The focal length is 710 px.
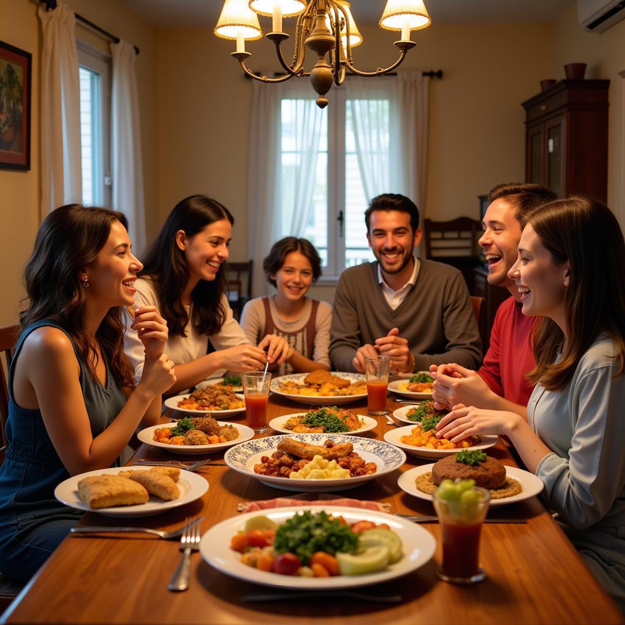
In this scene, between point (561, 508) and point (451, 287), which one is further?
point (451, 287)

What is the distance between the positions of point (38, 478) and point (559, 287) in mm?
1324

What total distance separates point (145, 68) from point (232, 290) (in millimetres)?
2106

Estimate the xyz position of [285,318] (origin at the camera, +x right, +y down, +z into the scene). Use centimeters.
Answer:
(-13, 3, 337)

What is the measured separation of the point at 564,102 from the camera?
4.99 meters

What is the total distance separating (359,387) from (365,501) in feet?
3.27

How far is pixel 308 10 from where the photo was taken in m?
2.15

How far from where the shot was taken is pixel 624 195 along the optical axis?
4.74 metres

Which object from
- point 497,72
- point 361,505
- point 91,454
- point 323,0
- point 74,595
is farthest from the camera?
point 497,72

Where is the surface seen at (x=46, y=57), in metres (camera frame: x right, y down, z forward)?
(-1.56, -1.50, 4.14)

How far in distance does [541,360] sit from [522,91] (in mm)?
5285

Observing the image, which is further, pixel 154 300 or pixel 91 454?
pixel 154 300

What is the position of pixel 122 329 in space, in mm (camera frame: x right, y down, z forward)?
(-565, 52, 2109)

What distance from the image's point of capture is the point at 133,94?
5.54m

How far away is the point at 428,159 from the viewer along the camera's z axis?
258 inches

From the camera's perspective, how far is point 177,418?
213cm

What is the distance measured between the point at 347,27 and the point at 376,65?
4459 millimetres

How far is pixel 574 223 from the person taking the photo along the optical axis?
155 cm

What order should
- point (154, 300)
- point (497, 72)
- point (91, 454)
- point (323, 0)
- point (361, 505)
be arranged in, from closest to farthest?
point (361, 505) → point (91, 454) → point (323, 0) → point (154, 300) → point (497, 72)

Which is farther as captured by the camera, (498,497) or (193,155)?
(193,155)

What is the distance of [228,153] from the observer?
665 centimetres

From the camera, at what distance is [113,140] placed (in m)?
5.37

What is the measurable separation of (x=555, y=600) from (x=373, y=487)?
537 millimetres
